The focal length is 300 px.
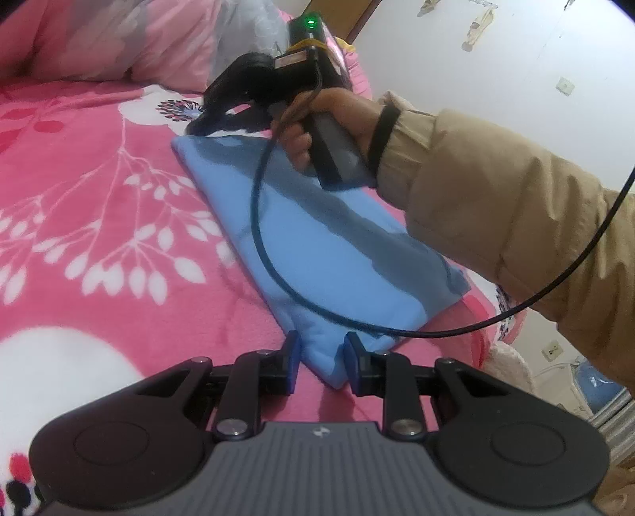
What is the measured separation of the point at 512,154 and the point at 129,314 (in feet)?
0.807

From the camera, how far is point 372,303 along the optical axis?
19.7cm

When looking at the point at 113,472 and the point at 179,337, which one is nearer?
the point at 113,472

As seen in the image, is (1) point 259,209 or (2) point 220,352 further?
(1) point 259,209

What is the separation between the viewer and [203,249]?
17.2 centimetres

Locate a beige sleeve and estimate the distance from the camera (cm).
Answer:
[496, 222], 17.8 cm

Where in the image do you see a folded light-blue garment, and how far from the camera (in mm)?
(317, 254), 212 mm

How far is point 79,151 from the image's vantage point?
17.9cm

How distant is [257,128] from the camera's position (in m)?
0.288

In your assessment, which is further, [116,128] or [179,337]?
[116,128]

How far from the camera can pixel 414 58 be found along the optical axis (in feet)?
4.706

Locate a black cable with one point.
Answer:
(264, 258)

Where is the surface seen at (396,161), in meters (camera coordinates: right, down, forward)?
(0.058, -0.081, 0.203)

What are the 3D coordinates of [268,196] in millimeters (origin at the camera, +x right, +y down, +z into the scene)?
(-42, -62, 240)

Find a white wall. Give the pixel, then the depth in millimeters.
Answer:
(516,59), 1005 millimeters

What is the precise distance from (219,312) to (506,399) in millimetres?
130

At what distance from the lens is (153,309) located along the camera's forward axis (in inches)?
4.81

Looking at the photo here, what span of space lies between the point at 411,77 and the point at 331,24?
1021 millimetres

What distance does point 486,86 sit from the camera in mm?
1170

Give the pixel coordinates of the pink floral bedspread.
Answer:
[99, 178]

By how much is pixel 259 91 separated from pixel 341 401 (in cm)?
24.6

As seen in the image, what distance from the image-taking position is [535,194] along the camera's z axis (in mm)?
154
